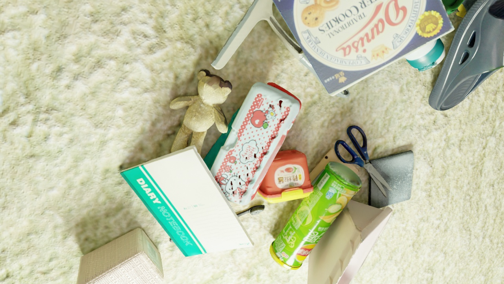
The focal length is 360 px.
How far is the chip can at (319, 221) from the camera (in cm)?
67.1
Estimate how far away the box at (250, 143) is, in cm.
57.1
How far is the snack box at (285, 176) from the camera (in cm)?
64.3
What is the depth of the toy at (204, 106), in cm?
57.7
